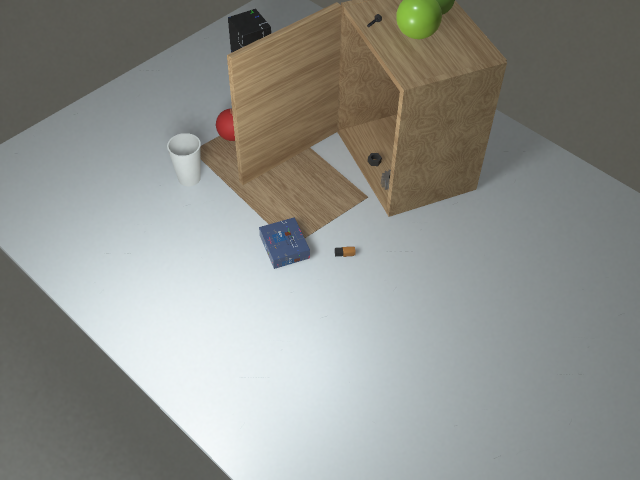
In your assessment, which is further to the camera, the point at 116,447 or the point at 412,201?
the point at 116,447

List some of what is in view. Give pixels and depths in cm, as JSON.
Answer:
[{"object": "box", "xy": [284, 242], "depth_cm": 153.3}]

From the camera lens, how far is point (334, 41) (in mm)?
1561

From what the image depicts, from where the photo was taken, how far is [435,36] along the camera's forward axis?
1451 millimetres

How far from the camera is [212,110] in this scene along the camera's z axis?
180.9cm

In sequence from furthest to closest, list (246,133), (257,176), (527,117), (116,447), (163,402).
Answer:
(527,117)
(116,447)
(257,176)
(246,133)
(163,402)

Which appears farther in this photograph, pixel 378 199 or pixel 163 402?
pixel 378 199

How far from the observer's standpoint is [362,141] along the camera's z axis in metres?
1.731

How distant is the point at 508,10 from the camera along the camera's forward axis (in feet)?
11.097

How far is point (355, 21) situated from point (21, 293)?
1.489 m

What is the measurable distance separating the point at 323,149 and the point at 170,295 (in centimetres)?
48.1

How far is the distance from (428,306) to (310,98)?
48.8 cm

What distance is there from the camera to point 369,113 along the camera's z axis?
1749 mm

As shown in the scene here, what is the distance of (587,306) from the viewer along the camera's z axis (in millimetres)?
1485

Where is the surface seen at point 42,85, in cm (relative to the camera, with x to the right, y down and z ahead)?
(-105.8, -58.9, 304.9)

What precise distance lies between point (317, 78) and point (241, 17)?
223mm

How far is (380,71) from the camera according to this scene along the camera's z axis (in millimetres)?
1668

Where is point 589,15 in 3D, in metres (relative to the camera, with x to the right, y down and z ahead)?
(1.134, -0.945, 3.367)
